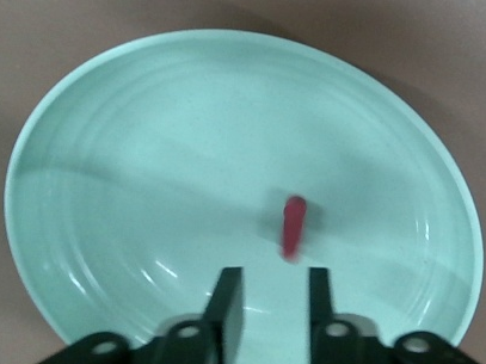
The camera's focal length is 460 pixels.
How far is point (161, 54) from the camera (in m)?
0.17
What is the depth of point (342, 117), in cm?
18.3
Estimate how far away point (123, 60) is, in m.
0.17
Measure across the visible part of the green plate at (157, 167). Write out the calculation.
Real size ≈ 18.9 cm
Edge pixels: (19, 136), (478, 293)
Size in the image = √((478 - 19)² + (293 - 136)²) = 485 px
